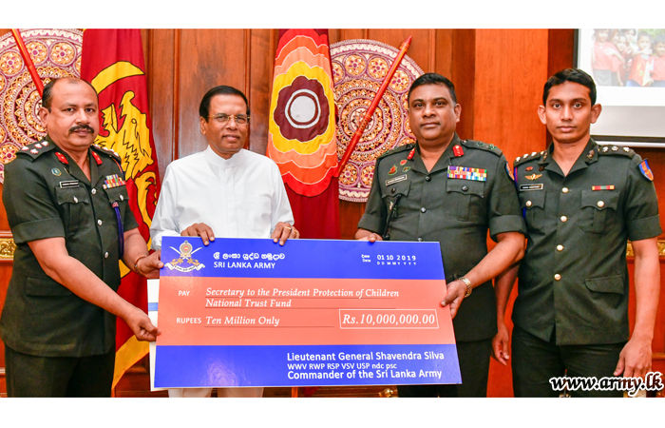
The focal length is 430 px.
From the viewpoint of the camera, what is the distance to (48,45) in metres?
2.67

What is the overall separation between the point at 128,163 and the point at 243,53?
42.4 inches

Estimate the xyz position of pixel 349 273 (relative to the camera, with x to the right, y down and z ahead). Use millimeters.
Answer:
(64, 227, 1654)

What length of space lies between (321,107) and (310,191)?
0.51 m

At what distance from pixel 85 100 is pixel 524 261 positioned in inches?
74.0

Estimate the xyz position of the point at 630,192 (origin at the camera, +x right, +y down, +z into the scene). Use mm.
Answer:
(1154, -83, 1675)

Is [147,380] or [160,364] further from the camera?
[147,380]

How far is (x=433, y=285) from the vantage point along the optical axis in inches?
65.2

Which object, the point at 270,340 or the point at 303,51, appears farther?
the point at 303,51

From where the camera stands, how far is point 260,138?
2.92m

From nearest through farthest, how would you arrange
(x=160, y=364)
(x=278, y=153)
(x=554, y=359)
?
1. (x=160, y=364)
2. (x=554, y=359)
3. (x=278, y=153)

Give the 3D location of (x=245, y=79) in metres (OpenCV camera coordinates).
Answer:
(-0.59, -0.91, 2.91)

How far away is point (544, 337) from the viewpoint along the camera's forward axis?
5.52ft

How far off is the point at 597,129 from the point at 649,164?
22.1 inches

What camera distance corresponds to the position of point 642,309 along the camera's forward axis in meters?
1.63

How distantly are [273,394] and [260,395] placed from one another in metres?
1.04

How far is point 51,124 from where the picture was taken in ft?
5.56

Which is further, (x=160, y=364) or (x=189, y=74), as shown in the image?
(x=189, y=74)

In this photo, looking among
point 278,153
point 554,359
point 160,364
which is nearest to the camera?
point 160,364

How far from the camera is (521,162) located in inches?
74.7

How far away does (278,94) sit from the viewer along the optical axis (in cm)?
259

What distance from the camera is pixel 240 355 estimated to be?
4.97 ft

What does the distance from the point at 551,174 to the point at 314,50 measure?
1.54 m
